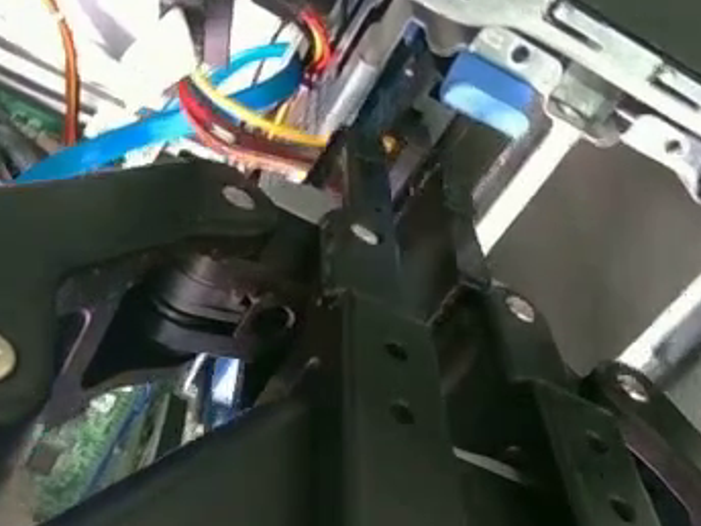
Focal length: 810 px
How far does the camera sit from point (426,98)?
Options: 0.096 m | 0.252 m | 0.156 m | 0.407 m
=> 0.156 m
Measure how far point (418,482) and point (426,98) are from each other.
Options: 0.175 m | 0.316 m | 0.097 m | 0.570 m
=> 0.097 m
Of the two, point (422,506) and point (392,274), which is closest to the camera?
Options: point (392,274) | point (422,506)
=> point (422,506)
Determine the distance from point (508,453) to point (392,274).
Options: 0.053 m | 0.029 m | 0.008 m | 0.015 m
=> 0.029 m
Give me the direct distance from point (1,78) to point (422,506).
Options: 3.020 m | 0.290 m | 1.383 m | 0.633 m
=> 0.290 m
